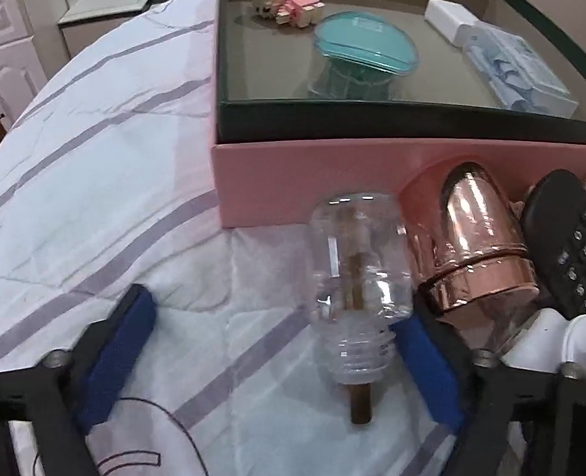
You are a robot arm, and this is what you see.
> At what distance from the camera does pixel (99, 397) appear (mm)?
68
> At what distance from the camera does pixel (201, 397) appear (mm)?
98
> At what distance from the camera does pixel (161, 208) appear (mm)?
129
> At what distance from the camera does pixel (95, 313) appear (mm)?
105
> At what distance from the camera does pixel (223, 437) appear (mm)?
92
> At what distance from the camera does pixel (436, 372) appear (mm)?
79
